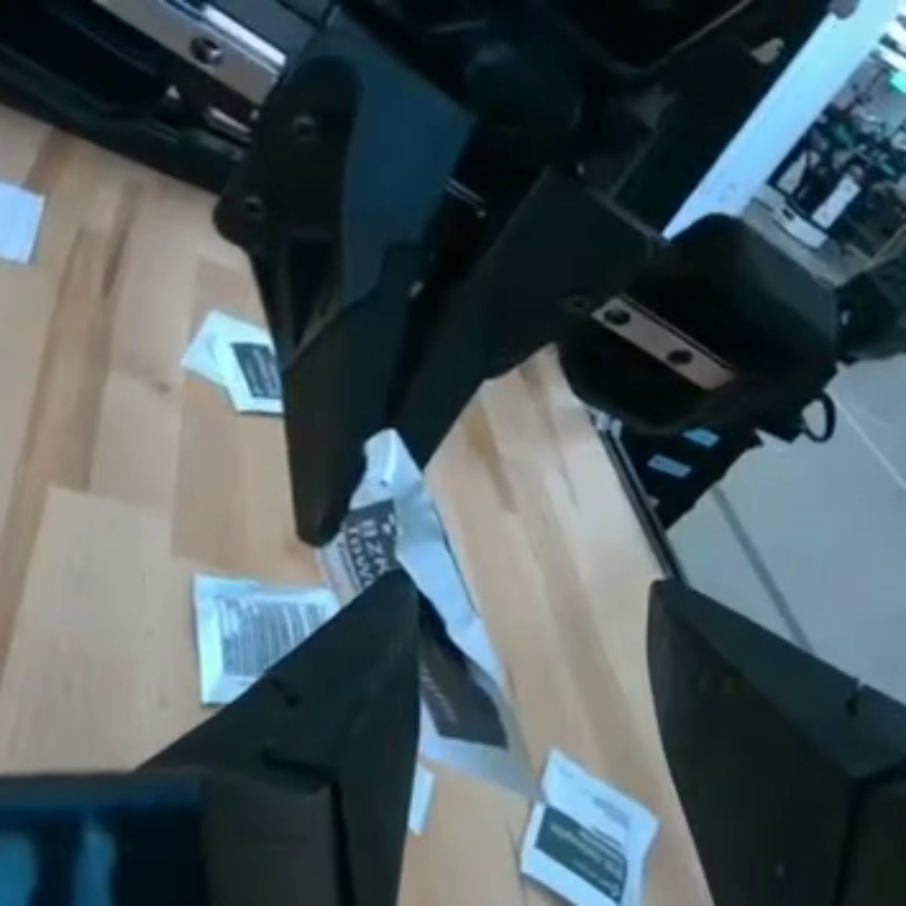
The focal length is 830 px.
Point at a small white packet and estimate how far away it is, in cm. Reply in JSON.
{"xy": [592, 830], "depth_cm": 30.4}
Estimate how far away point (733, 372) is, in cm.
20.0
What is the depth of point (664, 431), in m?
0.22
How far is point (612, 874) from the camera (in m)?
0.29
